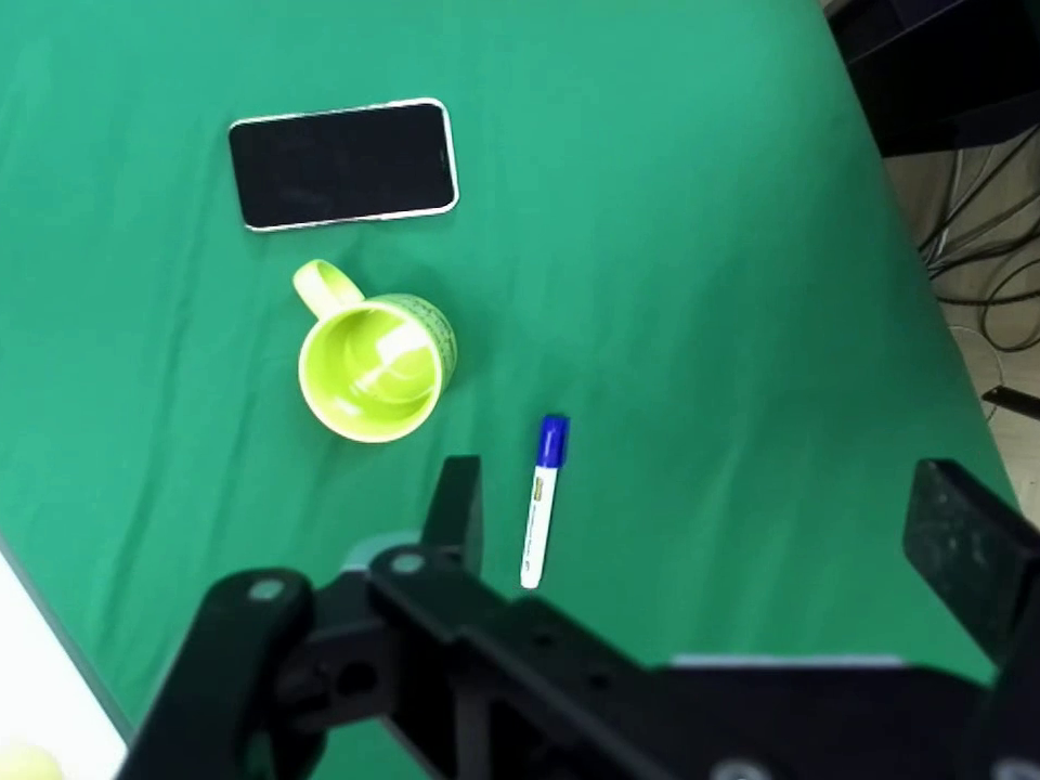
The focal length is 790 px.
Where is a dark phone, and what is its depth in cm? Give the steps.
Location: (356, 164)
Edges: (235, 178), (452, 153)
Apparent span = sqrt((452 - 235)**2 + (178 - 153)**2) = 218 px
Physical span ~ 15.0 cm
Distance from the camera = focal length * physical span / apparent span = 790 * 15.0 / 218 = 54.4 cm
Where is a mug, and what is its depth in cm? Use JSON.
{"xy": [376, 361], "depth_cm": 56.9}
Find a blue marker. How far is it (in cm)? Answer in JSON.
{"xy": [554, 424], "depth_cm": 56.8}
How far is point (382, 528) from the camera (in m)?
0.599
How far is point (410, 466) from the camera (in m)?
0.589
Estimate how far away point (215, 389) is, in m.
0.578
